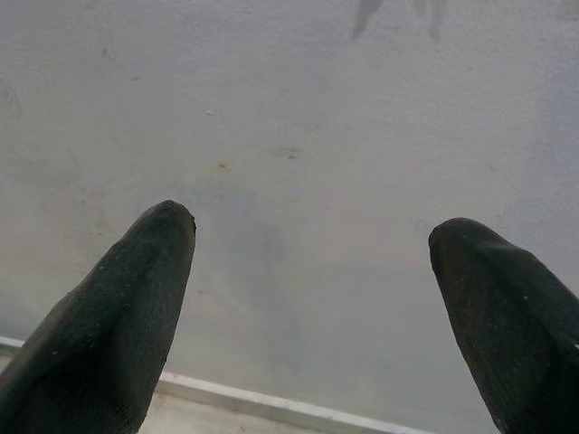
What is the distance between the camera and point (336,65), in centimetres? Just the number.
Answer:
28.3
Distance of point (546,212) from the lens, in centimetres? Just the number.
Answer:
32.6
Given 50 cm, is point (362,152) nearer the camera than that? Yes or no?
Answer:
yes
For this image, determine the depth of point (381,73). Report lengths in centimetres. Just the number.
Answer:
28.0
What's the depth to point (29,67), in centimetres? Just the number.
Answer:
34.1
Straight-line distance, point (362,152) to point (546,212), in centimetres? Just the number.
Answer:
17.5
